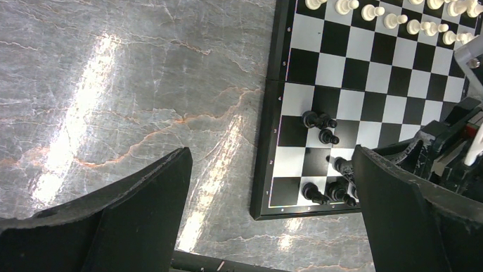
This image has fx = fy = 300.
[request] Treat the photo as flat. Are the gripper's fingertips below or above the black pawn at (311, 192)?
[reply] above
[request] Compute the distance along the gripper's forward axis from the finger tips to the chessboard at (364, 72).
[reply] about 6 inches
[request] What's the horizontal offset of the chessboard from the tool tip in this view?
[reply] 4 inches to the right
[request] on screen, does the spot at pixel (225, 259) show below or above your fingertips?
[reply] below
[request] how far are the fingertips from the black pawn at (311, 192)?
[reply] about 7 inches
